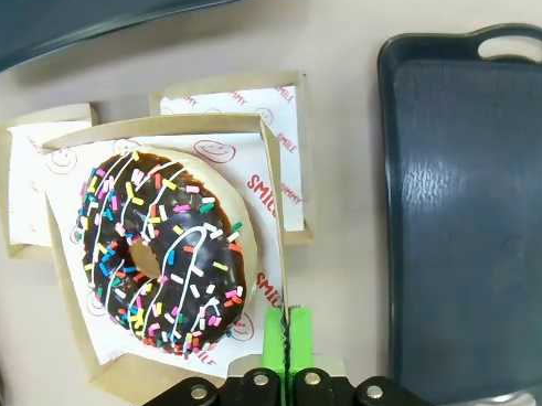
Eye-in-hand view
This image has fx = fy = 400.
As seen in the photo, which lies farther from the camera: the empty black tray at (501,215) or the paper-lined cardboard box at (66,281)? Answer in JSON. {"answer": "empty black tray"}
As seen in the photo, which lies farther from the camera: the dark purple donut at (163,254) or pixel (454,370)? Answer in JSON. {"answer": "pixel (454,370)"}
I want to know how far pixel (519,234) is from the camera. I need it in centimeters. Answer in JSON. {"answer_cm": 33.8}
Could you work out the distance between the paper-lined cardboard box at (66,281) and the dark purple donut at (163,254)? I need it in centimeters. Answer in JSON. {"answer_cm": 7.6}
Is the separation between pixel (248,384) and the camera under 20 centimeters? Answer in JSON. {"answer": true}
